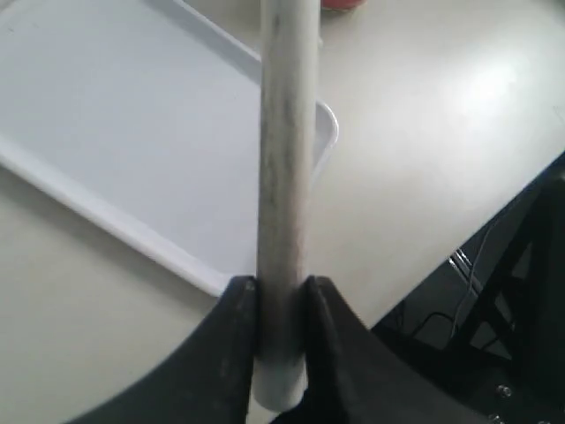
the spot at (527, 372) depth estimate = 43.8 cm
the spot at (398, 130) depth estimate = 41.4 cm
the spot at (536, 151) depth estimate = 46.3 cm
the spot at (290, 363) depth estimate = 10.9 cm
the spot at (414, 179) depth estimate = 40.0 cm
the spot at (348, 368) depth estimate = 7.5 cm
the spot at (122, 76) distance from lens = 34.2 cm
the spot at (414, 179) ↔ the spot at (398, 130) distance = 5.0 cm
